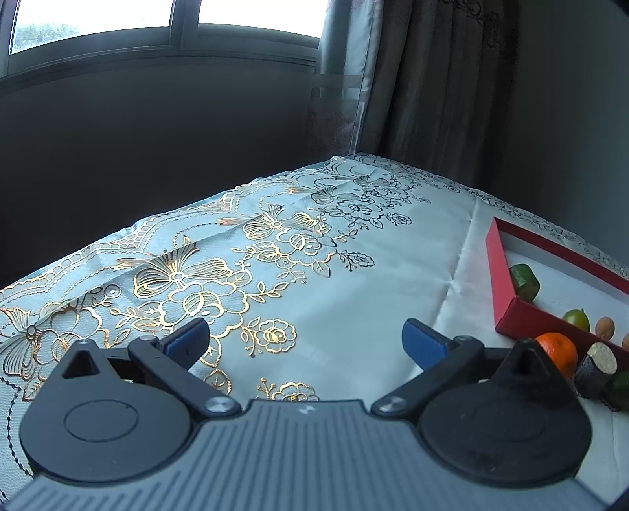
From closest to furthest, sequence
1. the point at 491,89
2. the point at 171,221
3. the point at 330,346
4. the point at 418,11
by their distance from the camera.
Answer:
the point at 330,346 → the point at 171,221 → the point at 418,11 → the point at 491,89

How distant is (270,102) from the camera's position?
706mm

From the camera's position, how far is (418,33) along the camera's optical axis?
549mm

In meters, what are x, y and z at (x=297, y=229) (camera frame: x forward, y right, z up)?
(0.291, -0.009, 0.020)

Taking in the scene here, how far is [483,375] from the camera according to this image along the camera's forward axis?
82mm

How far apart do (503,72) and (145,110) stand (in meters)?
1.354

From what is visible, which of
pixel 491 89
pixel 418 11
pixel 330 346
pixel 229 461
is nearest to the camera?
pixel 229 461

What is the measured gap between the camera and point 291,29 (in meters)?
0.632

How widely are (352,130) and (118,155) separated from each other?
57.5 cm

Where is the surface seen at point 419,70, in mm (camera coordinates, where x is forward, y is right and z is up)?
(582, 275, 439)

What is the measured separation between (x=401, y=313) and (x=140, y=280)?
195mm

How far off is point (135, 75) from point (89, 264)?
0.561 m

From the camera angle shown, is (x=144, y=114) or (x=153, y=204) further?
(x=153, y=204)

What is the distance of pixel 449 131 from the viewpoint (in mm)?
813

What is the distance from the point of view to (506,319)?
7.18 inches

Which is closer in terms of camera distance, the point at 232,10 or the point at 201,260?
the point at 201,260

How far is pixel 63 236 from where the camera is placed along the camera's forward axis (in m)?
0.571

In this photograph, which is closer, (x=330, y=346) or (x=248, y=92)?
(x=330, y=346)

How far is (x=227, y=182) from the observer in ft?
2.481

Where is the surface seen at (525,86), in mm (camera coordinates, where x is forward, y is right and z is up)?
(854, 946, 706)

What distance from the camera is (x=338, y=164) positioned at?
54.3cm

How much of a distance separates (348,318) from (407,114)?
643 mm

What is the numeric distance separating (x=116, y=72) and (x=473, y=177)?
1.295 meters
